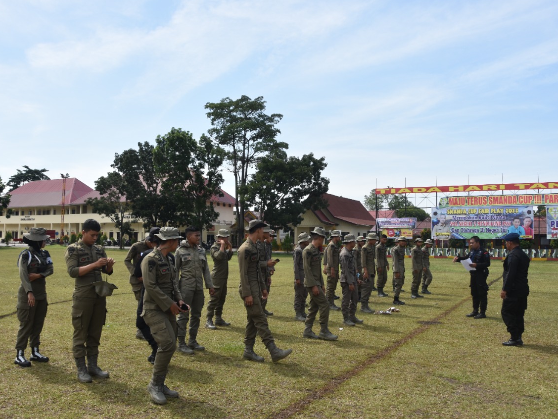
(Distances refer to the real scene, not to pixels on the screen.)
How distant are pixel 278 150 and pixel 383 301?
1331 inches

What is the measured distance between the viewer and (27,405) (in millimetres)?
4568

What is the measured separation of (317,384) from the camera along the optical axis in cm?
547

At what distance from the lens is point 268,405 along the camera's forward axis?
187 inches

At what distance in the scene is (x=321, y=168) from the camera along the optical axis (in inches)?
1857

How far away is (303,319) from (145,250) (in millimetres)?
4075

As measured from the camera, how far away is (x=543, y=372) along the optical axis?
6209 mm

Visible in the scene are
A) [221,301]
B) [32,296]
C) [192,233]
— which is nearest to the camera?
[32,296]

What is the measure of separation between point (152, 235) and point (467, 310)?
8.71 metres

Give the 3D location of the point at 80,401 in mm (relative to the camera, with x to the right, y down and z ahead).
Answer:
(-2179, 2103, 4730)

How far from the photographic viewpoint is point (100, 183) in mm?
50900

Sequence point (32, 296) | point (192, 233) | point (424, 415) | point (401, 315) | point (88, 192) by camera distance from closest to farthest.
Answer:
1. point (424, 415)
2. point (32, 296)
3. point (192, 233)
4. point (401, 315)
5. point (88, 192)

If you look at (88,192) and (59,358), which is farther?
(88,192)

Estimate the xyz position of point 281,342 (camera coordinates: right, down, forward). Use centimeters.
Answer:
(4, 231, 762)

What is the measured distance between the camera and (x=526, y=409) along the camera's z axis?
4.86 meters

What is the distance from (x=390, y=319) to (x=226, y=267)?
13.2ft

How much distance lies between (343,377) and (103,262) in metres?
3.41

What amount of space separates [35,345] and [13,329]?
100 inches

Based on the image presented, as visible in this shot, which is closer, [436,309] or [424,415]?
[424,415]

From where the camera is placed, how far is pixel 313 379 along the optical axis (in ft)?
18.6

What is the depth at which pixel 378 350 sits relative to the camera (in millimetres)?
7213

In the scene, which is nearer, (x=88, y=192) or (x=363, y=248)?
(x=363, y=248)

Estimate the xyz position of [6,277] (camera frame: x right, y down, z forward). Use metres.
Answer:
(-11.00, 2.72, 17.28)
